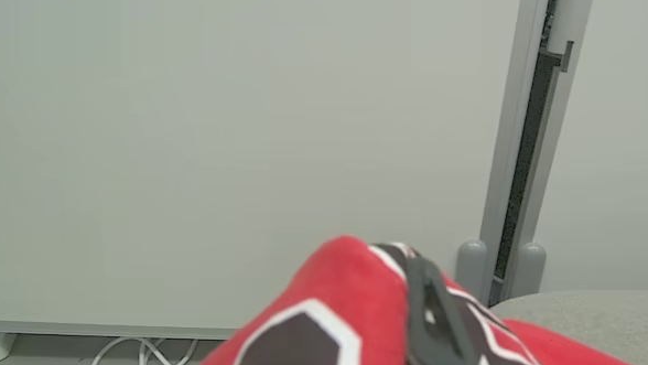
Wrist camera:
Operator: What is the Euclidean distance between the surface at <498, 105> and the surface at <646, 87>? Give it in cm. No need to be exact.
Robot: ~17 centimeters.
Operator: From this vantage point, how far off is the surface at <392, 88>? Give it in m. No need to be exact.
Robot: ~0.63 meters.
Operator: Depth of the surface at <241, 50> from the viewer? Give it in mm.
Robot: ~624 millimeters.
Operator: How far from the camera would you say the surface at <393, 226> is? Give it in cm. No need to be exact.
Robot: ~69 centimeters.
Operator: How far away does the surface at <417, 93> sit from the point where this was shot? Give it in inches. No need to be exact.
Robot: ~25 inches.
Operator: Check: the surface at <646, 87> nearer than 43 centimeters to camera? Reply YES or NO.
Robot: NO.
